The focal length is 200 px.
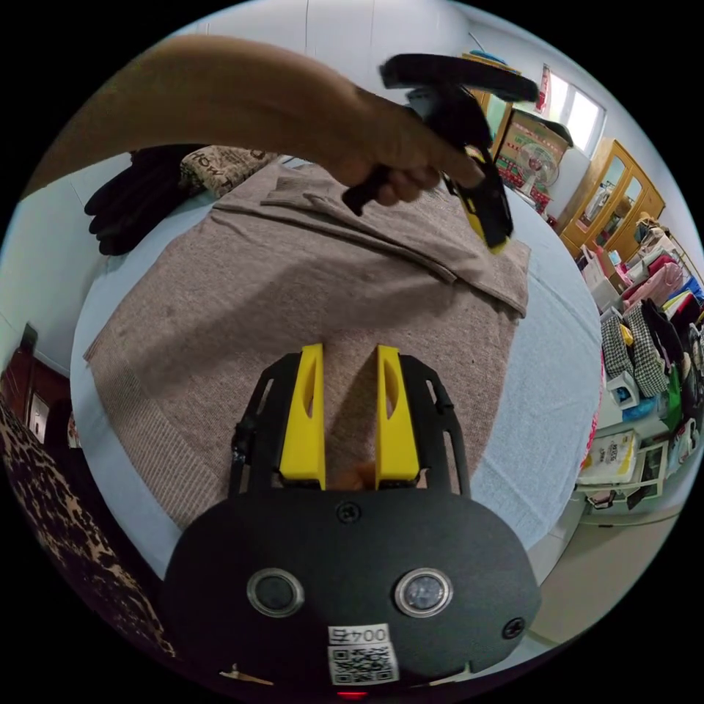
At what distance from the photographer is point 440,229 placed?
23.1 centimetres

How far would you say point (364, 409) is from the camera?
0.144 meters

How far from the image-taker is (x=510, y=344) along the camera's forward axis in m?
0.169

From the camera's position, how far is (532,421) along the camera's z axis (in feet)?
0.468

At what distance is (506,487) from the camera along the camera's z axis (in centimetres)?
12.1

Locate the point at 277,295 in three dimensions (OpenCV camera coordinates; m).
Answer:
(-0.072, -0.058, 0.181)

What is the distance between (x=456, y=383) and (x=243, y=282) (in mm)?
225

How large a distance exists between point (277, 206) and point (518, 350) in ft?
1.195

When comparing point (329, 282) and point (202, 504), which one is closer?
point (202, 504)

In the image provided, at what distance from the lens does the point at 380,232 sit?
8.34 inches

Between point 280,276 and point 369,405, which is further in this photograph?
point 280,276

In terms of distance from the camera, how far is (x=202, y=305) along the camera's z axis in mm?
176

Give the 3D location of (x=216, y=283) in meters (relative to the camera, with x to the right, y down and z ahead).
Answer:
(-0.151, -0.080, 0.188)

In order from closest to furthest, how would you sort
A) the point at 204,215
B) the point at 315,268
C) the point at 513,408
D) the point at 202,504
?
the point at 202,504 → the point at 513,408 → the point at 315,268 → the point at 204,215

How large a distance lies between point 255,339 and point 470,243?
11.38 inches

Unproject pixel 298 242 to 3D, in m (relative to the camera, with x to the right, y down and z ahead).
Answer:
(-0.063, -0.133, 0.213)

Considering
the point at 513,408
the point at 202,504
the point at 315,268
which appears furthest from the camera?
the point at 315,268

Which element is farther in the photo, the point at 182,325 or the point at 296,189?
the point at 296,189

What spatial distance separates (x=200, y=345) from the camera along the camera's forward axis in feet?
0.523

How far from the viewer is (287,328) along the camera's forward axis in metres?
0.167

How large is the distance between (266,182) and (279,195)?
89 millimetres

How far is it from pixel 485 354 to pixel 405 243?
145 mm

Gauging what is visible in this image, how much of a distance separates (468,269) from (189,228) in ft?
1.451
